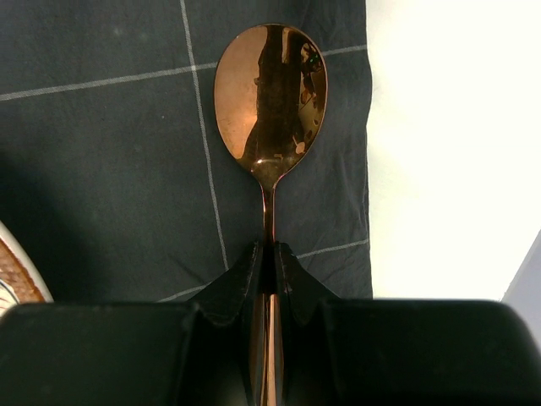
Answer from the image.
Say the depth of the spot at pixel (355, 297).
A. 9 centimeters B. 17 centimeters C. 5 centimeters D. 3 centimeters
B
Checking: how far is the copper spoon at (270, 92) from my camera right now?
A. 19 centimeters B. 12 centimeters
B
Which of these two is further from the camera: the spot at pixel (408, 182), the cloth at (101, 169)?
A. the spot at pixel (408, 182) B. the cloth at (101, 169)
A
Range to the spot at pixel (244, 203)?
A. 9 centimeters B. 14 centimeters
B
How far is the cloth at (101, 169) away from the copper spoon at (270, 92)?
A. 7 centimeters B. 48 centimeters C. 25 centimeters D. 13 centimeters
A
